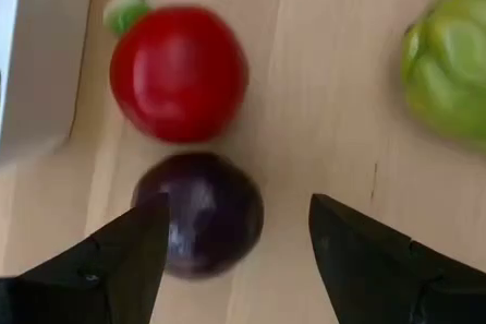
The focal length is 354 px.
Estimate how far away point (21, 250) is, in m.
0.22
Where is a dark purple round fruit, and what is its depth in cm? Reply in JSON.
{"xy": [207, 213], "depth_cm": 16.6}
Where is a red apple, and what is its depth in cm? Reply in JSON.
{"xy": [177, 74], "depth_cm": 15.4}
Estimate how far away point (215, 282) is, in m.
0.22
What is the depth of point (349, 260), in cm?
8.1
